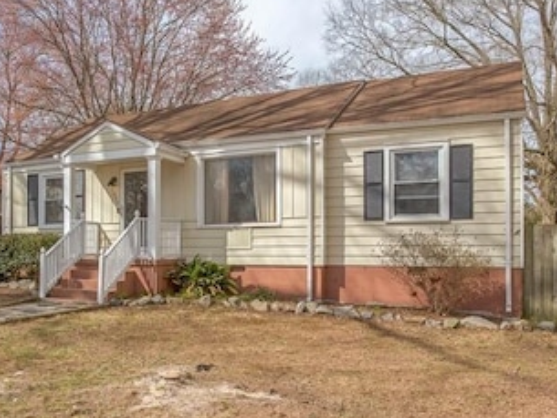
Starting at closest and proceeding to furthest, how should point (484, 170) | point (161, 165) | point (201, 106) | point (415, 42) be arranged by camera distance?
point (484, 170) < point (161, 165) < point (201, 106) < point (415, 42)

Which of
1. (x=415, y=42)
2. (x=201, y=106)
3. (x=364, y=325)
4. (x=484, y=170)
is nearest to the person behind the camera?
(x=364, y=325)

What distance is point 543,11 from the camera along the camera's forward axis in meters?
18.5

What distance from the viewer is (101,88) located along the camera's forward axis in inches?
838

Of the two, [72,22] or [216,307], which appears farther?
[72,22]

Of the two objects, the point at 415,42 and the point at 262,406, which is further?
the point at 415,42

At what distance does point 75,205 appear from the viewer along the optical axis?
42.7 feet

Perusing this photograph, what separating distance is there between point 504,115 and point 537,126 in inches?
383

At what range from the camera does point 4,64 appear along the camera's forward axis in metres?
22.5

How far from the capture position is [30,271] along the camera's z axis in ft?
42.2

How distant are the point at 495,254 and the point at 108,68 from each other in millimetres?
16156

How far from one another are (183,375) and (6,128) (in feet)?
70.1

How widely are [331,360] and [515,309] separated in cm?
485

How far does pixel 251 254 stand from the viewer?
11.4 metres

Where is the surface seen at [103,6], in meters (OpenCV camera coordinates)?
(-6.45, -7.37, 20.41)

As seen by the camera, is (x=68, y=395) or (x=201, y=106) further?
(x=201, y=106)

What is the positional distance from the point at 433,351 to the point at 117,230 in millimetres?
8194

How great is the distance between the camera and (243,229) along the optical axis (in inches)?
454

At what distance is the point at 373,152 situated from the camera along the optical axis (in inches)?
430

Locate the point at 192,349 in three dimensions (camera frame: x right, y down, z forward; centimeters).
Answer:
(-105, 170, 660)

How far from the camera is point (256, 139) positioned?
11474mm

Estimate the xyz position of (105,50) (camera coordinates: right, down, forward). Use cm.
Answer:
(-655, -593, 2085)

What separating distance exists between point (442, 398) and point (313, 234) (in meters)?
6.19
